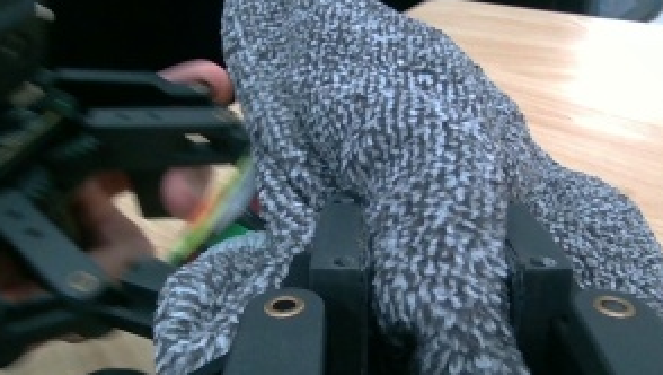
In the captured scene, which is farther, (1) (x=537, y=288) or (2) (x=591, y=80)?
(2) (x=591, y=80)

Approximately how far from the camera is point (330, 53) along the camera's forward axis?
13.0 centimetres

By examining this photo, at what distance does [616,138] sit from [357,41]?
0.273 m

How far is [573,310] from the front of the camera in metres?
0.068

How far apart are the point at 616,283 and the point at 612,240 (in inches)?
0.70

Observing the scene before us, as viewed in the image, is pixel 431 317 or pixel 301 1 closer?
pixel 431 317

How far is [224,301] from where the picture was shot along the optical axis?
0.101 m

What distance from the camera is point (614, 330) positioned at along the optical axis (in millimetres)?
62

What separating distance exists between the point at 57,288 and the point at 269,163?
2.79 inches

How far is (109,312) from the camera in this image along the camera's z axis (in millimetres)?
148

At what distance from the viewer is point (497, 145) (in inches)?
4.05

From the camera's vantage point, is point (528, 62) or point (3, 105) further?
point (528, 62)

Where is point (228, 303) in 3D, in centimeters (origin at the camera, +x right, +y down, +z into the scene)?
(-2.0, 2.3, 9.9)

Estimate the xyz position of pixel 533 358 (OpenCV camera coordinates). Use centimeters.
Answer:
(3.3, 2.7, 7.5)

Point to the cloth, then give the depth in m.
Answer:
(400, 188), 0.090 m

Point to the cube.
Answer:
(219, 217)

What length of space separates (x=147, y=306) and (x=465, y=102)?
11.1 centimetres

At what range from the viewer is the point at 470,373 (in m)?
0.069

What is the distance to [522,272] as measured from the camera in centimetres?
7.4
